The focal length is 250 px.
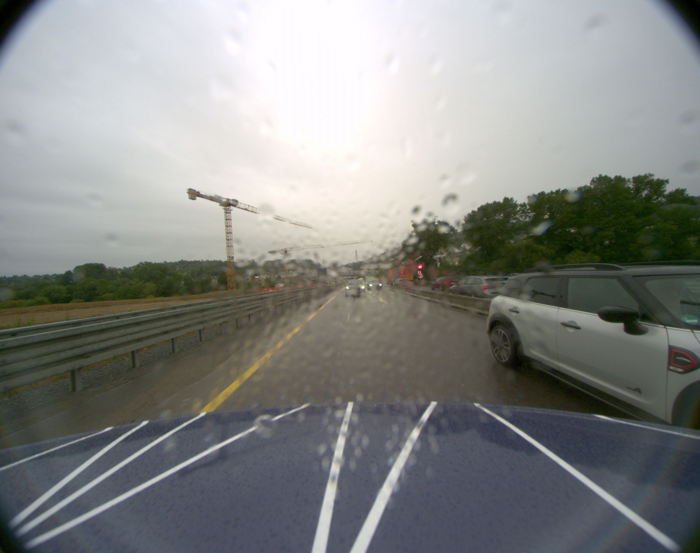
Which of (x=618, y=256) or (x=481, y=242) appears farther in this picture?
(x=481, y=242)

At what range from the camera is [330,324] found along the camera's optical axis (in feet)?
29.6

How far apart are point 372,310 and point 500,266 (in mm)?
65572

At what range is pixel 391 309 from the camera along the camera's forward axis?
40.6 ft

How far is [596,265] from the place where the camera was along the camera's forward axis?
2235 inches

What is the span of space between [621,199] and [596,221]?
6.01 m

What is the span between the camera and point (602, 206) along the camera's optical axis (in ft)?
192

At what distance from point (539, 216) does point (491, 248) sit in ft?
51.8

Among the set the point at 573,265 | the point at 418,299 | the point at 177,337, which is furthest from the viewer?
the point at 573,265

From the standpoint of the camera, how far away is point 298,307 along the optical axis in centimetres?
1531

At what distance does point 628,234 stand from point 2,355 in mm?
86118

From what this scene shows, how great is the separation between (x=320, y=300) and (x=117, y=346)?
15.8 meters

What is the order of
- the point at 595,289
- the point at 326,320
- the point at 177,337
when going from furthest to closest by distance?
the point at 326,320
the point at 177,337
the point at 595,289

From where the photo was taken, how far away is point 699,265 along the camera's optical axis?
157 feet

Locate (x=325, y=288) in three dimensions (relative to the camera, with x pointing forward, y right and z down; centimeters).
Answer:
(2827, -304, 108)

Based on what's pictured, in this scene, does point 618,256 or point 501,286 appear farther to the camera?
point 618,256

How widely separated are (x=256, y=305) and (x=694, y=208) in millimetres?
93812

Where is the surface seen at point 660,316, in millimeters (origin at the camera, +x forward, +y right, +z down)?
(2559, 3223, 384)

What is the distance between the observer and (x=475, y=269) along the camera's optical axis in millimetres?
76316

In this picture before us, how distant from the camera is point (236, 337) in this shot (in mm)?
7859

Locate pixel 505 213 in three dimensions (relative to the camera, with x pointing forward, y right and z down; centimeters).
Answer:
(7225, 4527, -1940)

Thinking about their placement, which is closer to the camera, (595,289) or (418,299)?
(595,289)

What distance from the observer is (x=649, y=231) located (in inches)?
2067
